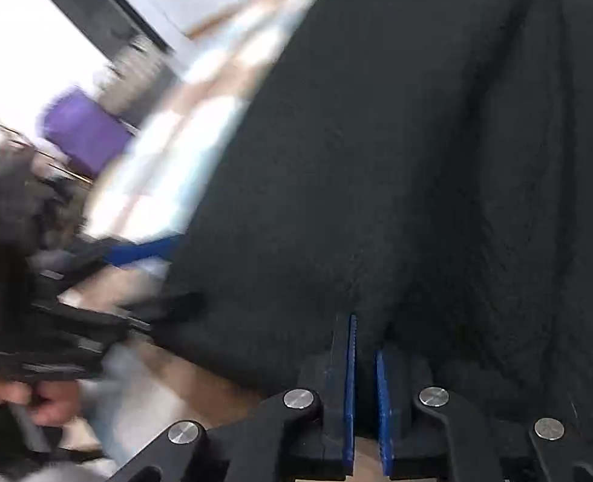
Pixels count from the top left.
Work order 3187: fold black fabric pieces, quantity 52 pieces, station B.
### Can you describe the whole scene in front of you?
A large piece of dark fabric lies spread over a surface with a pale checked pattern in blue, white and tan. Another black gripper with a blue part is blurred at the left, with someone's fingers visible near it. A purple object and some other blurry items are in the background at the upper left.

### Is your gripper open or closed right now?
It is nearly closed, with just a narrow gap between the two fingers.

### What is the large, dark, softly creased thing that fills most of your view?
A piece of black fabric

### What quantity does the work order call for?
The work order calls for 52 pieces.

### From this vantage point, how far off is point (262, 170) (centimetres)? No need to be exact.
19 cm

